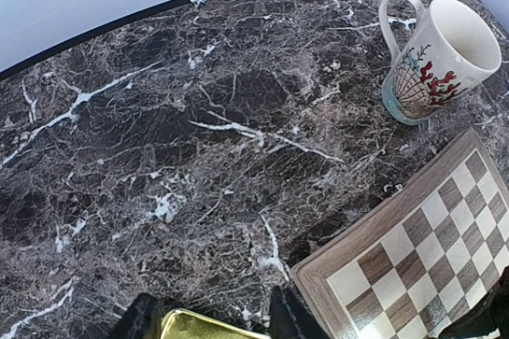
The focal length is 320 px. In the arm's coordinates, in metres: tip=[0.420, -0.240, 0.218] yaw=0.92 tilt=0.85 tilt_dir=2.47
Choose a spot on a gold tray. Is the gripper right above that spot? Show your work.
Gold tray: at (191, 335)
Spot straight below the gripper: (209, 286)
Error right in the image ≈ -0.017 m
Error up in the image ≈ -0.049 m
Image right, in the arm's axes = (cos(yaw), sin(yaw)) = (cos(0.92), sin(0.92)) = (0.606, 0.796)
Image up, in the arm's axes = (-sin(yaw), cos(yaw)) = (-0.796, 0.606)
Move = error right × image right + error up × image up = -0.017 × (0.606, 0.796) + (-0.049) × (-0.796, 0.606) = (0.029, -0.043) m
Target = tip + move = (0.420, -0.240) + (0.029, -0.043) = (0.449, -0.283) m
Length of the move = √(0.029² + (-0.043)²) = 0.052 m
Lined up (within 0.02 m)? 0.052 ≥ 0.02, so no
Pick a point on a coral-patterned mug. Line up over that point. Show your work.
Coral-patterned mug: at (451, 54)
Spot straight below the gripper: (209, 286)
Error right in the image ≈ 0.214 m
Error up in the image ≈ 0.165 m
Image right, in the arm's axes = (cos(yaw), sin(yaw)) = (cos(0.92), sin(0.92)) = (0.606, 0.796)
Image up, in the arm's axes = (-sin(yaw), cos(yaw)) = (-0.796, 0.606)
Move = error right × image right + error up × image up = 0.214 × (0.606, 0.796) + 0.165 × (-0.796, 0.606) = (-0.002, 0.270) m
Target = tip + move = (0.420, -0.240) + (-0.002, 0.270) = (0.418, 0.030) m
Length of the move = √((-0.002)² + 0.270²) = 0.270 m
Lined up before the move (within 0.02 m)? 0.270 ≥ 0.02, so no
